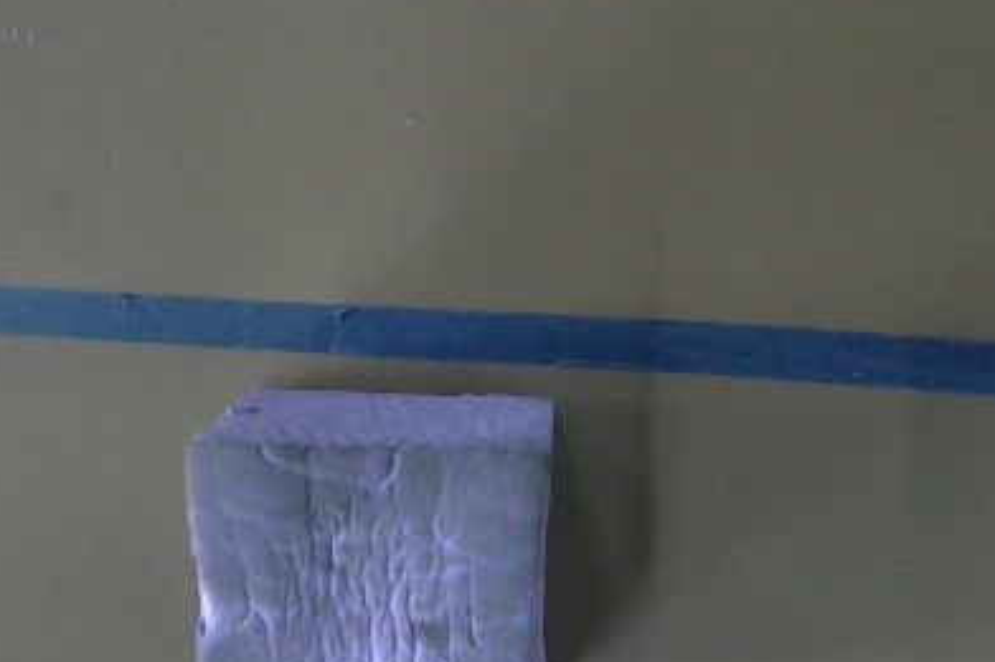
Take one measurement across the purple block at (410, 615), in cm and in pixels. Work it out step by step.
Actual size ≈ 5.0 cm
Endpoints: (200, 610), (542, 619)
Size in the image = √((542 − 200)² + (619 − 610)²) = 342 px
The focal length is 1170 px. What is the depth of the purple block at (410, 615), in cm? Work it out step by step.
Distance = focal length × actual size ÷ size in the image = 1170 × 5.0 ÷ 342 = 17.1 cm
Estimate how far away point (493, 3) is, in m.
0.212
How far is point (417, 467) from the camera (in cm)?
16.6
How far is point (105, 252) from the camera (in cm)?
23.0
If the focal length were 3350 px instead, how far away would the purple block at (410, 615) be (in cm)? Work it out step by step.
Distance = focal length × actual size ÷ size in the image = 3350 × 5.0 ÷ 342 = 49.0 cm
